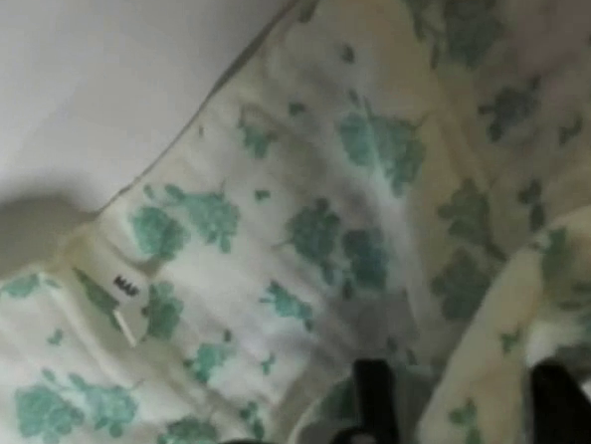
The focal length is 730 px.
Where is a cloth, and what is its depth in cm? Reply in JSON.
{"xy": [483, 184], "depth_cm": 15.3}
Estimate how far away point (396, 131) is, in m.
0.146
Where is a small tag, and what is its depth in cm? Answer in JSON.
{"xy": [94, 257], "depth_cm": 16.7}
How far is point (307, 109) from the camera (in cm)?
15.2
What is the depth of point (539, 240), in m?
0.147
